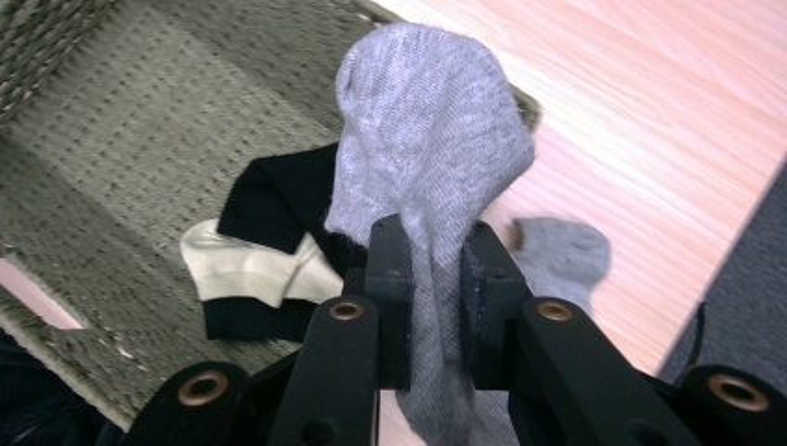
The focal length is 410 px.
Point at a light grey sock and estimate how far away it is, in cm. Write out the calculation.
Pixel: (561, 259)
Opposite edges: (521, 245), (603, 274)
Size in the image = √((603 − 521)² + (274 − 245)²) = 87 px
Physical size ≈ 6.4 cm
Depth = focal length × physical size / size in the image = 410 × 6.4 / 87 = 30.2 cm
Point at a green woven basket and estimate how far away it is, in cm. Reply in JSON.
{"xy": [160, 90], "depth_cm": 35.6}
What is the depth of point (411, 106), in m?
0.120
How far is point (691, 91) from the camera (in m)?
0.332
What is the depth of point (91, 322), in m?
0.260
